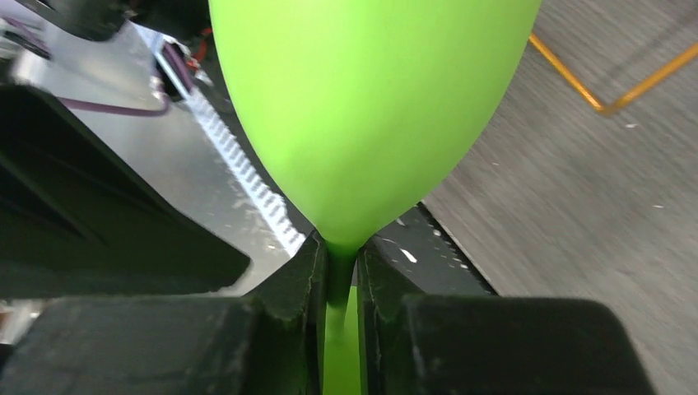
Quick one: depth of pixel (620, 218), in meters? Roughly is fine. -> about 0.21 meters
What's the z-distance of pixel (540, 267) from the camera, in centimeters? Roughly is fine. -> about 24 centimeters
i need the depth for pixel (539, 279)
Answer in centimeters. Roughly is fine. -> about 24 centimeters
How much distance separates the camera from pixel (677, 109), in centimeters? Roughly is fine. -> about 20 centimeters
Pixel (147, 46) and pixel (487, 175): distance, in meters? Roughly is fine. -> about 0.42 meters
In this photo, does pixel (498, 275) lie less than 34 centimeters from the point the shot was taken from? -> yes
